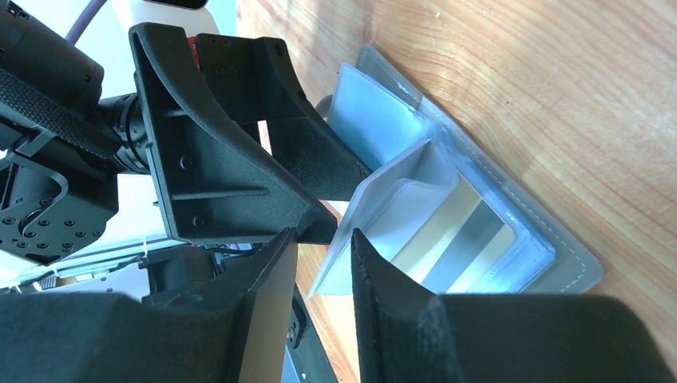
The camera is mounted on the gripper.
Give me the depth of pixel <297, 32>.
That's 291 millimeters.

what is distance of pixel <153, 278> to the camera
370 millimeters.

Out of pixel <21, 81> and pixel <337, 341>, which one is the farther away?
It would be pixel <337, 341>.

